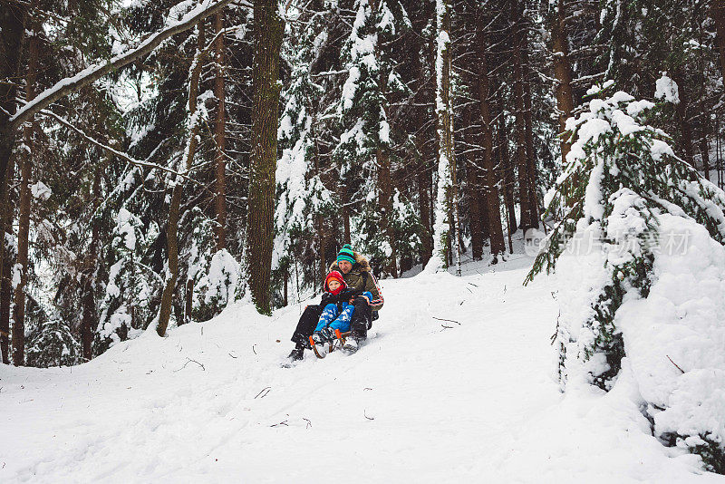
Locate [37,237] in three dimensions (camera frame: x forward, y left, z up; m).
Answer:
(9.68, 7.52, 0.12)

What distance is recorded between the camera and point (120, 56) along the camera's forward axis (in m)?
4.64

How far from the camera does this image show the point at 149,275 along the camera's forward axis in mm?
12195

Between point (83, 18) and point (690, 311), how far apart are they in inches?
281

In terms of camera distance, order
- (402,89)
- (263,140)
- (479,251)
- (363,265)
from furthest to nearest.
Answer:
(479,251) > (402,89) > (263,140) > (363,265)

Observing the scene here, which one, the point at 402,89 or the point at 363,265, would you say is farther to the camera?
the point at 402,89

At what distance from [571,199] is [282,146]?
1229 cm

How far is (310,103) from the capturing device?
13.1m

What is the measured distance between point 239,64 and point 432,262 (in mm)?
8105

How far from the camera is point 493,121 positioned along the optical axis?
50.4 ft

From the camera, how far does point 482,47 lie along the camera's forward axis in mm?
14492

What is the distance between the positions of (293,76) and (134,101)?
16.6 ft

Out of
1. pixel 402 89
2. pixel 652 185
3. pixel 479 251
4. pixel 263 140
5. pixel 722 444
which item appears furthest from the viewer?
pixel 479 251

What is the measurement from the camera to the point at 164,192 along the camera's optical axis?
11.9 metres

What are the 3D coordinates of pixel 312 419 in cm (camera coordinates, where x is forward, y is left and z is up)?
(337, 40, -143)

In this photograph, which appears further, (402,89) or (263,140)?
(402,89)

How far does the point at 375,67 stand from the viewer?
1171cm

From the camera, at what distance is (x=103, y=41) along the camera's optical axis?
5777 millimetres

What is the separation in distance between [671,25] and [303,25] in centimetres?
946

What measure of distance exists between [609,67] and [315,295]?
8.68 m

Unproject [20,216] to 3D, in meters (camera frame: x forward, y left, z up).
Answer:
(9.46, 7.74, 0.58)

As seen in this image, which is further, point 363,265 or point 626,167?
point 363,265

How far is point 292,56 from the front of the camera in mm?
13383
